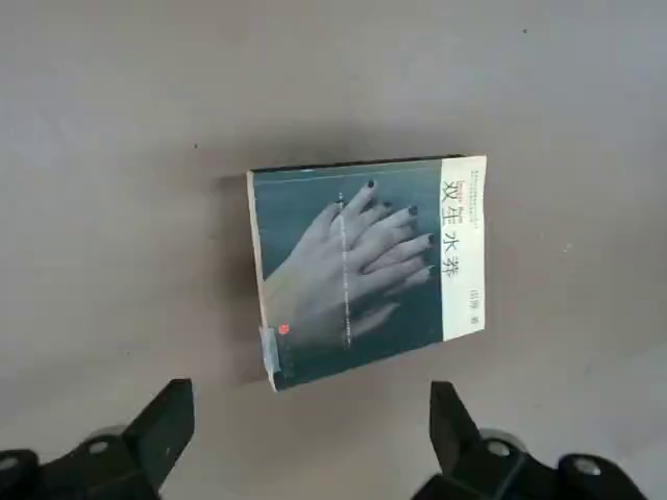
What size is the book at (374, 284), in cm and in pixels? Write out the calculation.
True size ≈ 16.4 cm
Opposite edges: (366, 162), (380, 359)
Size in pixels = √((380 - 366)² + (359 - 162)²) = 197 px
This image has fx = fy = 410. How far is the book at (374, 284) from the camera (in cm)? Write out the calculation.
Distance from the camera = focal length · true size / size in pixels = 410 · 16.4 / 197 = 34.1 cm
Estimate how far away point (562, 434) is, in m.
0.512
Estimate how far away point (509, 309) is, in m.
0.427
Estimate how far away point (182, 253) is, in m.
0.294
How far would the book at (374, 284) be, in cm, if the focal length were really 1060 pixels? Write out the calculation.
Distance from the camera = focal length · true size / size in pixels = 1060 · 16.4 / 197 = 88.2 cm
